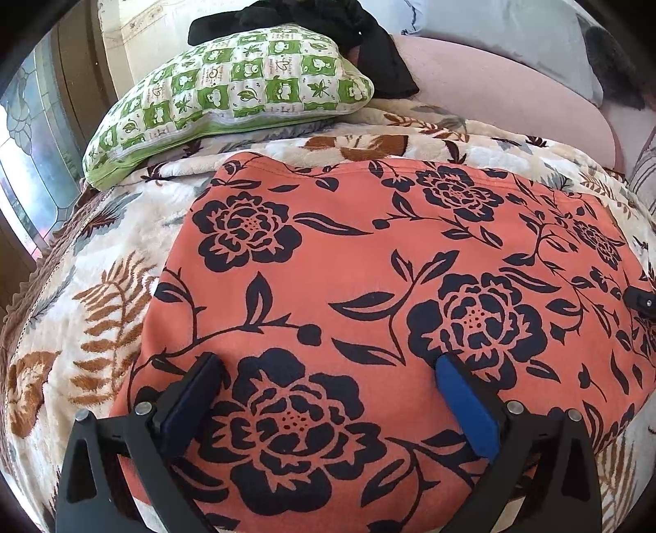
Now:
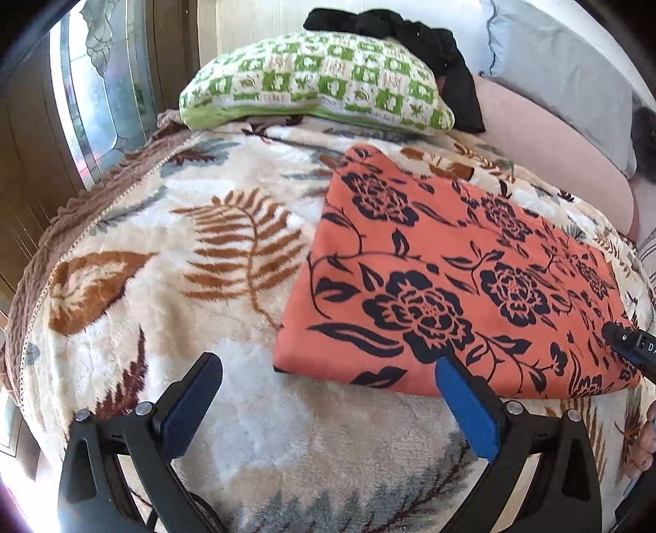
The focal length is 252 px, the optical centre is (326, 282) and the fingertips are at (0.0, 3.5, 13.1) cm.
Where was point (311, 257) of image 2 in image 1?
[137, 361]
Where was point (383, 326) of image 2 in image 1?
[209, 455]
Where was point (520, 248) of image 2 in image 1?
[486, 234]
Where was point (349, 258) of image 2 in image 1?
[181, 353]
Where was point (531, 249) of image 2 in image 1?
[505, 228]
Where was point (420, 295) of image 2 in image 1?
[283, 397]
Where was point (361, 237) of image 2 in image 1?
[198, 311]
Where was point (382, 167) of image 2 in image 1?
[260, 177]
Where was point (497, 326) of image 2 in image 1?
[433, 418]
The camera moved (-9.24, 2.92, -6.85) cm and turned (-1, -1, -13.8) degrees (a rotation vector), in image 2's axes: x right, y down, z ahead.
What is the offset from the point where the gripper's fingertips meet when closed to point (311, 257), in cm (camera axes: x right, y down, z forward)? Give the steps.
Match in image 1: (137, 361)
Lens distortion: too large to triangulate
Depth ≈ 16.5 cm
Right of the camera = (x − centre x) × depth ÷ focal length = (311 − 326) × 16.5 ÷ 252 = -1.0 cm
Down from the camera = (y − centre y) × depth ÷ focal length = (257 − 282) × 16.5 ÷ 252 = -1.6 cm
From the fingertips = (right, down, depth) − fingertips = (-1.0, -1.6, 16.5) − (0.0, 3.5, 13.1) = (-1.0, -5.1, 3.4) cm
Would the fingertips close on that exact spot? no
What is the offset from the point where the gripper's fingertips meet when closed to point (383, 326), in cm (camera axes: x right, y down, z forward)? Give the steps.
Match in image 1: (209, 455)
Lens distortion: too large to triangulate
Depth ≈ 14.2 cm
Right of the camera = (x − centre x) × depth ÷ focal length = (383 − 326) × 14.2 ÷ 252 = 3.2 cm
Down from the camera = (y − centre y) × depth ÷ focal length = (326 − 282) × 14.2 ÷ 252 = 2.5 cm
From the fingertips = (right, down, depth) − fingertips = (3.2, 2.5, 14.2) − (0.0, 3.5, 13.1) = (3.2, -1.0, 1.1) cm
Would the fingertips close on that exact spot? maybe
